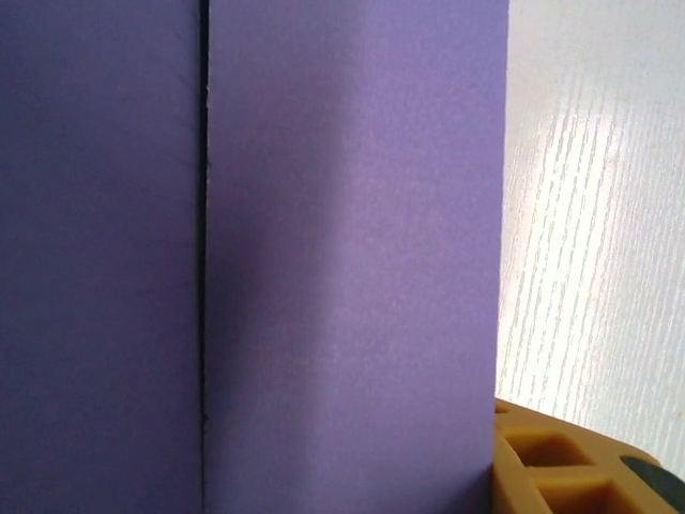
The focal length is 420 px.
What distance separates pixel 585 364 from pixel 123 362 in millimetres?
163

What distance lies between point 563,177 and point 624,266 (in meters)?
0.041

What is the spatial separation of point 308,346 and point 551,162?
14.2 cm

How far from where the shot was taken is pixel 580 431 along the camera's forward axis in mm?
68

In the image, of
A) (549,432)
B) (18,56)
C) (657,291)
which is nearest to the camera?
(18,56)

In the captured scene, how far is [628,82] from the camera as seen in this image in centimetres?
15.9

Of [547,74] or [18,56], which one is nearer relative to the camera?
[18,56]

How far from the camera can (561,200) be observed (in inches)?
6.25

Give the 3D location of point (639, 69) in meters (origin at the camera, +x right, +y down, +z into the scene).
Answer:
(0.115, -0.072, 0.159)

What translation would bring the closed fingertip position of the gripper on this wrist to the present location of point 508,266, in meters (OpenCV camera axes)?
(0.063, -0.031, 0.066)

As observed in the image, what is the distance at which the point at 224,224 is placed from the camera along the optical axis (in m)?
0.053

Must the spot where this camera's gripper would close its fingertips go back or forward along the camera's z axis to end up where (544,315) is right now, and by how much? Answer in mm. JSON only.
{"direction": "forward", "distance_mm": 66}

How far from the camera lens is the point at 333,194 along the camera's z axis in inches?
2.15

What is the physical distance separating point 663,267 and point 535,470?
0.468ft

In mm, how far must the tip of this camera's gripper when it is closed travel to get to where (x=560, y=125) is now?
135

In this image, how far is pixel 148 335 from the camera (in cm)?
5.3

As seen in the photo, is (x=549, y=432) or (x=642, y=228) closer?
(x=549, y=432)

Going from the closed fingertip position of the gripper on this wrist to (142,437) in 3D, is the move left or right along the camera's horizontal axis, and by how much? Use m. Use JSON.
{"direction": "left", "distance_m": 0.027}

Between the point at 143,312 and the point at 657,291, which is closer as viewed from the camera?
the point at 143,312

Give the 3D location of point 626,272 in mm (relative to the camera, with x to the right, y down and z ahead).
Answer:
(110, 6, 158)

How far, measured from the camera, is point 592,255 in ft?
0.520

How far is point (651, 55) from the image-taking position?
159 millimetres

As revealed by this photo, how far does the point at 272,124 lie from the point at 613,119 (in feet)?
0.521

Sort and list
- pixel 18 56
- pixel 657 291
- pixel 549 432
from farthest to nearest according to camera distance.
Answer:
1. pixel 657 291
2. pixel 549 432
3. pixel 18 56

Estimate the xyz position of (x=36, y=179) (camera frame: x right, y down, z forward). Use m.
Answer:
(-0.034, -0.009, 0.047)

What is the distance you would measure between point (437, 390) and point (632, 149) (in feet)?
0.504

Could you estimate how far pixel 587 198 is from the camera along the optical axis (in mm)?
158
